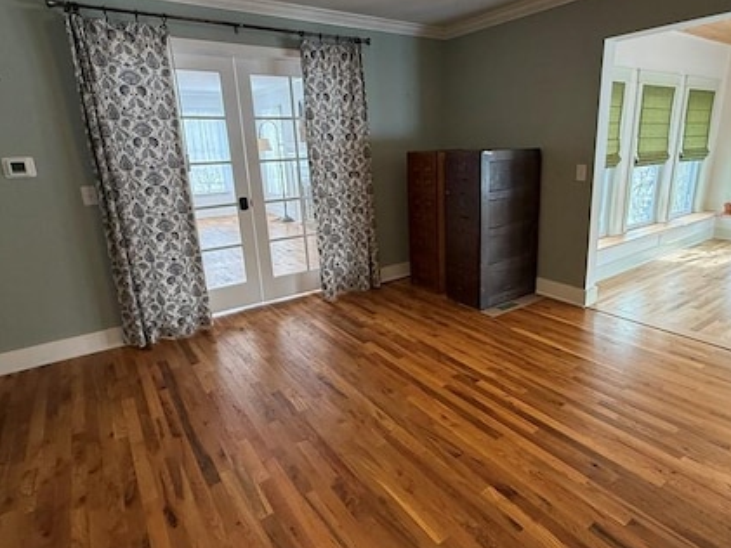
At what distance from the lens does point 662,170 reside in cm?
515

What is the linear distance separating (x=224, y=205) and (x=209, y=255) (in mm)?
446

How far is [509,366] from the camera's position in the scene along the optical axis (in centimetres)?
276

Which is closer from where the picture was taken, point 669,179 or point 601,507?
point 601,507

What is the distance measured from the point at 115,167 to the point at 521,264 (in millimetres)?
3234

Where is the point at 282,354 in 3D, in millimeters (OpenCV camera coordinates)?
(-554, 558, 3177)

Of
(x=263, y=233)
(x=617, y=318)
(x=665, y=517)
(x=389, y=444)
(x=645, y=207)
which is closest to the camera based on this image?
(x=665, y=517)

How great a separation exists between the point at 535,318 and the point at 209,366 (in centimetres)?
247

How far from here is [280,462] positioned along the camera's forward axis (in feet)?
6.95

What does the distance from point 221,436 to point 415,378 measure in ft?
3.67

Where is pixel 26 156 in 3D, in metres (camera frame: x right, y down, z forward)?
(-2.11, -0.75, 3.03)

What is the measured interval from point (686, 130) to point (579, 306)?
139 inches

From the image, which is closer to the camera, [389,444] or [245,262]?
[389,444]

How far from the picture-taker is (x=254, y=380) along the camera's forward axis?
113 inches

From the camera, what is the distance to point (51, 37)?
2953 millimetres

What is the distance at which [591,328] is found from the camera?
10.5ft

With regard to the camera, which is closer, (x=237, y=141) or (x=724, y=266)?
(x=237, y=141)

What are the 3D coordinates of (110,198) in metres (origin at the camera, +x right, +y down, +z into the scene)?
(-1.69, -0.52, 3.17)

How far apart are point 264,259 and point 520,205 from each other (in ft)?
7.61

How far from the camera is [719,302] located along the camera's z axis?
11.5ft

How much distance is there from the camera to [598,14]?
3.01 metres

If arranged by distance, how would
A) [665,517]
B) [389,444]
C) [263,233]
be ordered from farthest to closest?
[263,233]
[389,444]
[665,517]

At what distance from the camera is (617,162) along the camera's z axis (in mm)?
4490
